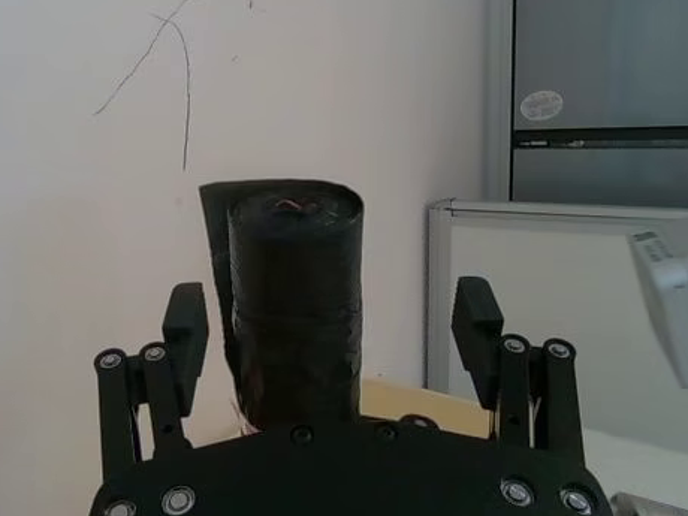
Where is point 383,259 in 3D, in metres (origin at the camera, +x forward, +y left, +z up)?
(0.711, -0.047, -0.001)

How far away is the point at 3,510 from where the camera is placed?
34.0cm

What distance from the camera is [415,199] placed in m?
0.767

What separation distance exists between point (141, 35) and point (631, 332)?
2.112 ft

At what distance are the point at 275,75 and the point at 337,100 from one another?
0.103 meters

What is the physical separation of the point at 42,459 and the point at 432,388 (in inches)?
23.82

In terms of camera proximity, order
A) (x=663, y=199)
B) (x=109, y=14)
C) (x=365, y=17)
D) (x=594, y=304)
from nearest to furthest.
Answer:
(x=109, y=14)
(x=365, y=17)
(x=594, y=304)
(x=663, y=199)

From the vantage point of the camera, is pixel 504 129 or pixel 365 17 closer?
pixel 365 17

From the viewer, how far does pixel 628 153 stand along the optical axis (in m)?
0.923

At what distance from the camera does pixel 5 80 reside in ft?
0.957

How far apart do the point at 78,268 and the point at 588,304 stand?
23.85 inches

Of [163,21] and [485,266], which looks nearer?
[163,21]

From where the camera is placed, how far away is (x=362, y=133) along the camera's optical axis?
24.53 inches

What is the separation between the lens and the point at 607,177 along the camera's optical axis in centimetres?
94.3

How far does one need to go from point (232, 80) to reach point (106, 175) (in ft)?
0.432

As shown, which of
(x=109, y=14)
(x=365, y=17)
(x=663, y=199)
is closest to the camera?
(x=109, y=14)

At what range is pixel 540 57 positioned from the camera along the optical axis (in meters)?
0.947

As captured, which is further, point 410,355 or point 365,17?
point 410,355

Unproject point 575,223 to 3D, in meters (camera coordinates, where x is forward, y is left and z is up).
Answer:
(0.725, -0.279, 0.042)

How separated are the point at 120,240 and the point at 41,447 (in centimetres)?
13.6

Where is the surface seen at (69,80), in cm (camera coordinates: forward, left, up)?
(32.3, 15.7, 10.2)

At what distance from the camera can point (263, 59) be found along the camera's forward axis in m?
0.464

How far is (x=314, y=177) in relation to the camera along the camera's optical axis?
1.840 feet
